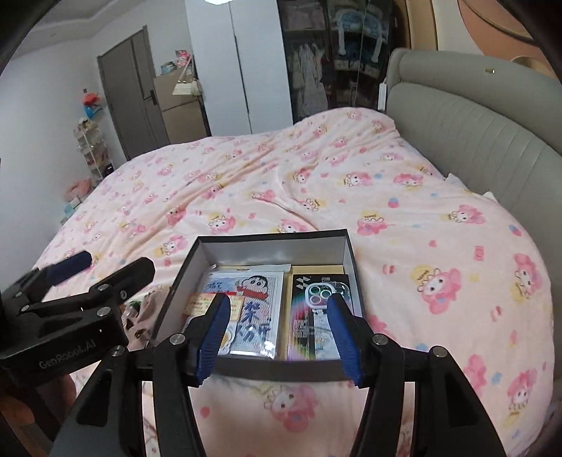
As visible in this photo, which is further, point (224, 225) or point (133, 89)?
point (133, 89)

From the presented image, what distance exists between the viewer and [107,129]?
1.71 meters

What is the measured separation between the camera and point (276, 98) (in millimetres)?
1488

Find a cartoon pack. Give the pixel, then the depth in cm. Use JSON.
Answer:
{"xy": [253, 292], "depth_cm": 38.0}

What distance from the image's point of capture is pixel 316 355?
0.28 metres

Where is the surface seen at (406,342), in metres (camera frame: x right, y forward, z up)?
(0.190, 0.264, -0.150)

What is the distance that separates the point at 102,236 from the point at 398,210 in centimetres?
94.8

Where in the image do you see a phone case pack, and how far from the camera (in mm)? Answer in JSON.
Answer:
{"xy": [320, 309], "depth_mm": 333}

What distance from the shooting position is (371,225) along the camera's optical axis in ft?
1.48

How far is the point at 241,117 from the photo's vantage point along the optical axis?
5.266 feet

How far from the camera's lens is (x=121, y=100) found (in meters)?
1.62

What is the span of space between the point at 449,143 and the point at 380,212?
0.44 m

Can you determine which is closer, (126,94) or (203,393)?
(203,393)

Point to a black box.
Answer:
(346, 246)

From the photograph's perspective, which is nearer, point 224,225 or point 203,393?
point 203,393

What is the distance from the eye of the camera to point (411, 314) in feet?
0.93

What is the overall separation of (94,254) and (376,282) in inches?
32.61

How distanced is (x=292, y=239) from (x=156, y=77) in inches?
82.27

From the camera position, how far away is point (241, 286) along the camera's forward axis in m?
0.39

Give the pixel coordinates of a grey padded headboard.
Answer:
(474, 130)

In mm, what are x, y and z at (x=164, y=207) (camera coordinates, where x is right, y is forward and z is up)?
(-391, 667, 119)
